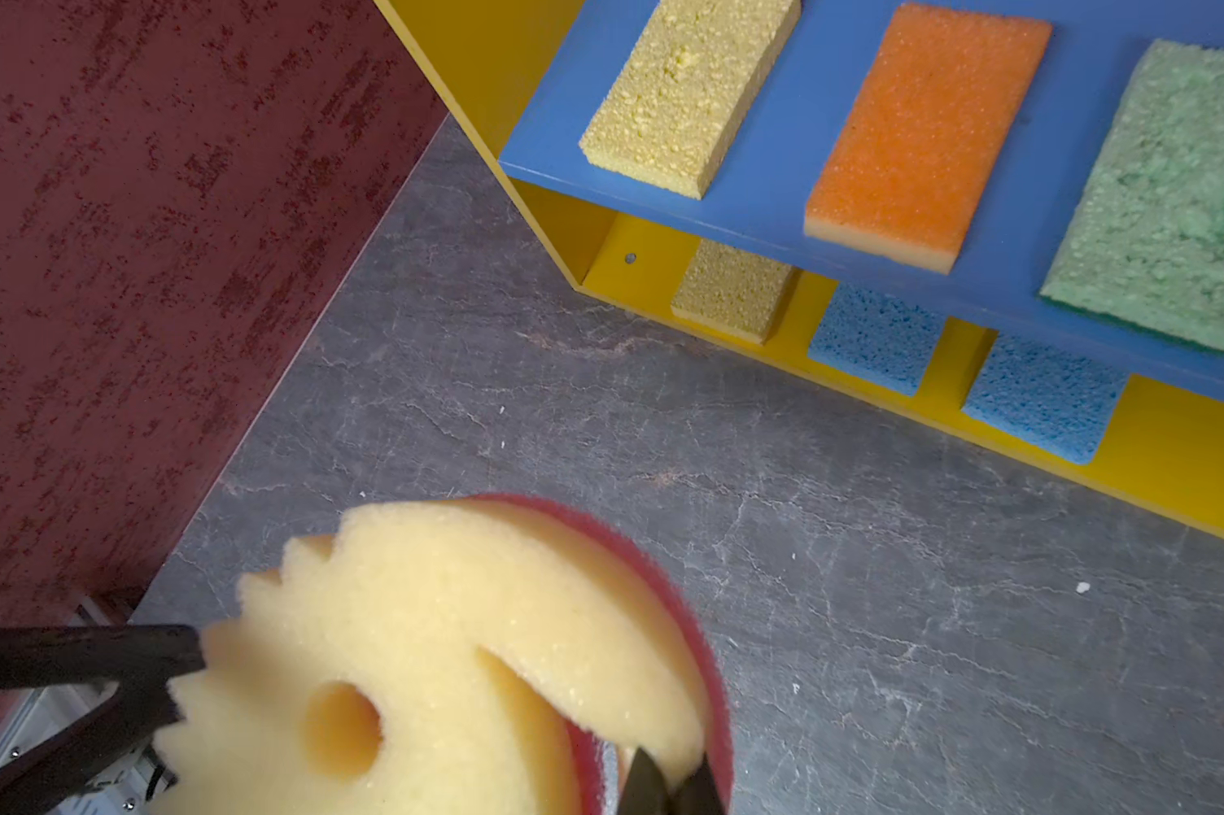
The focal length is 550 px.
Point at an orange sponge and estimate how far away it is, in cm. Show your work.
Position in the image: (900, 187)
Edges: (856, 98), (996, 157)
Size in the image = sqrt((996 - 856)**2 + (157 - 98)**2) = 152 px
Actual size ~ 6.9 cm
Distance = focal length * actual size / size in the image = 550 * 6.9 / 152 = 25.0 cm
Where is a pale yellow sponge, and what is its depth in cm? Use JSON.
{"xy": [683, 92], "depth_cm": 29.4}
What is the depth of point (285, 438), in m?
0.52
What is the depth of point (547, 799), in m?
0.09
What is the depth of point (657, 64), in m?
0.30
